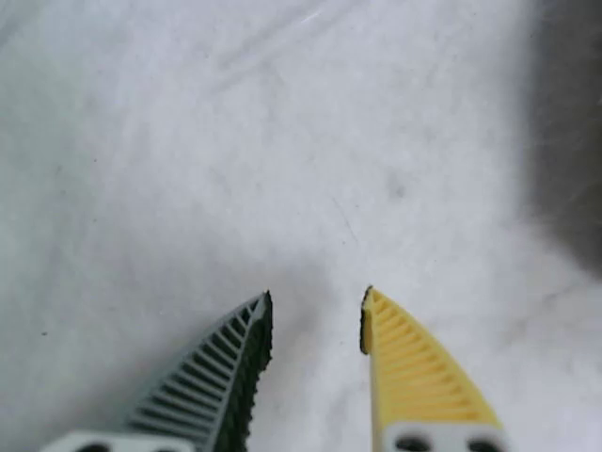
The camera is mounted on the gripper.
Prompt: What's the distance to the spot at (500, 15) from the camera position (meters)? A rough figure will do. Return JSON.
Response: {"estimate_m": 0.17}

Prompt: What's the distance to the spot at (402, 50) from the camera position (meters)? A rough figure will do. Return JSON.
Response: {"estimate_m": 0.16}

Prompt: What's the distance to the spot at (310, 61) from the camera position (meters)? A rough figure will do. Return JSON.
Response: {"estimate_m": 0.16}

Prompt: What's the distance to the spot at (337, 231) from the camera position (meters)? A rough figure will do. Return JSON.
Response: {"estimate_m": 0.15}

